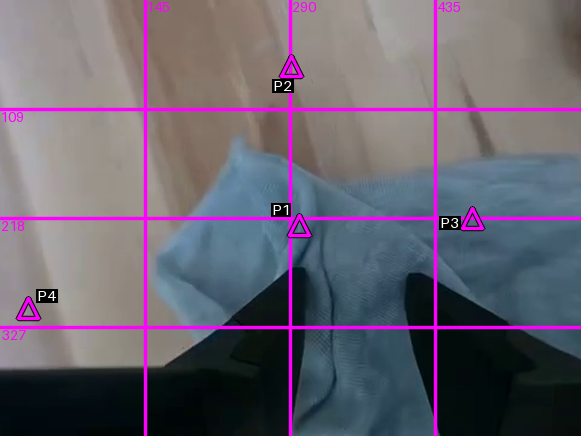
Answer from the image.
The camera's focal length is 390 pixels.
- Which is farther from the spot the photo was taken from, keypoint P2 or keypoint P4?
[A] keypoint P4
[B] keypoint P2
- [A]
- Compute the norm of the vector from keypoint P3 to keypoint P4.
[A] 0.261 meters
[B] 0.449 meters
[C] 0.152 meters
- [C]
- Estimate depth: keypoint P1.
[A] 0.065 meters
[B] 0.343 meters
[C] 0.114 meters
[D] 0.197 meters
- [C]
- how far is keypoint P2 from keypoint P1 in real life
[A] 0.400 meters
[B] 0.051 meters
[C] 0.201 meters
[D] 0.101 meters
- [B]
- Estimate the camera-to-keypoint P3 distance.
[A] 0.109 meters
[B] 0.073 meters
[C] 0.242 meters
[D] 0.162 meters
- [A]
